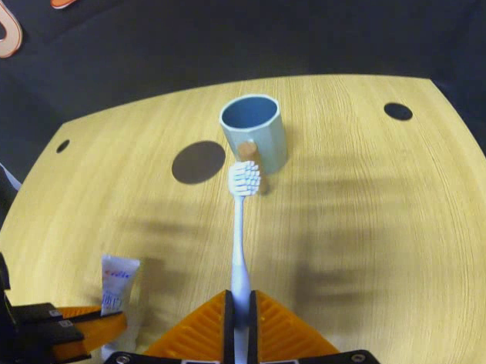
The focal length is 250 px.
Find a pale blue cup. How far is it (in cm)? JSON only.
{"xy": [250, 118], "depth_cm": 35.0}
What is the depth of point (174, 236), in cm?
36.6
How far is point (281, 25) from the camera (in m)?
0.37
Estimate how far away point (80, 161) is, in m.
0.56
